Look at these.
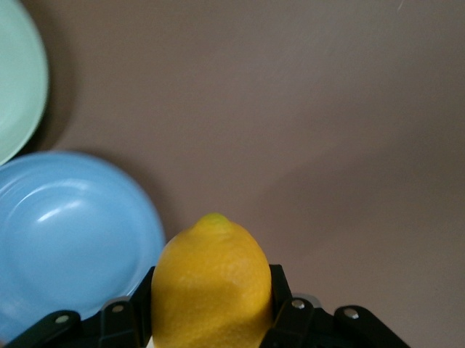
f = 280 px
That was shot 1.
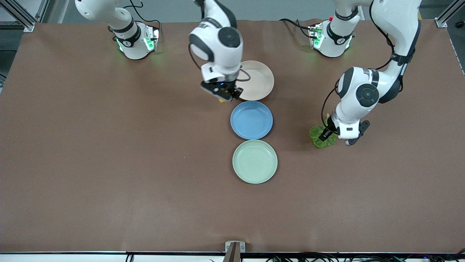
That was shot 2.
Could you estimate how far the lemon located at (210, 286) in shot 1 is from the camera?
The lemon located at (210, 286) in shot 1 sits about 11.3 cm away.
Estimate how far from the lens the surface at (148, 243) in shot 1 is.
I'd estimate 27.8 cm.
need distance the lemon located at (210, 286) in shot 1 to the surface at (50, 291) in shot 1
That's roughly 25.4 cm.
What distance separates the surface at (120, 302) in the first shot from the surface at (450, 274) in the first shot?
Roughly 37.2 cm in a straight line.
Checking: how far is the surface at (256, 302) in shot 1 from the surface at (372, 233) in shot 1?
Around 24.9 cm.
